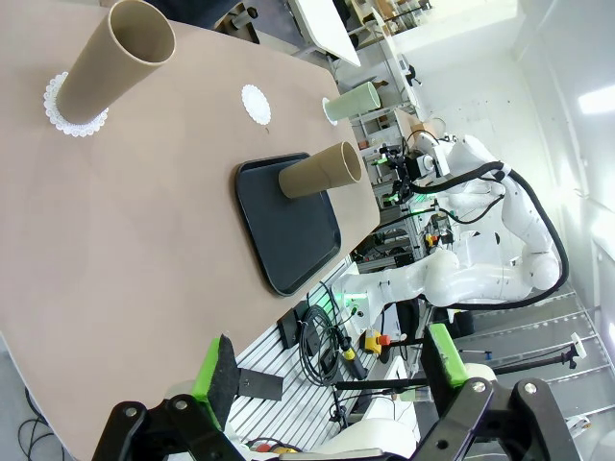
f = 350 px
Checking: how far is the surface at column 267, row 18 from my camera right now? It's 249.1 cm away.
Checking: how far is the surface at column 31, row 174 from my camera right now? It's 29.8 cm away.
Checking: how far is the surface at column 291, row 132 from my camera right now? It's 82.5 cm away.
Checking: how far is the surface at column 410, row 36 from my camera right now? It's 353.5 cm away.
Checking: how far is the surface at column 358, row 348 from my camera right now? It's 119.1 cm away.
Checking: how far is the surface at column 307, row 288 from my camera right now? It's 71.6 cm away.
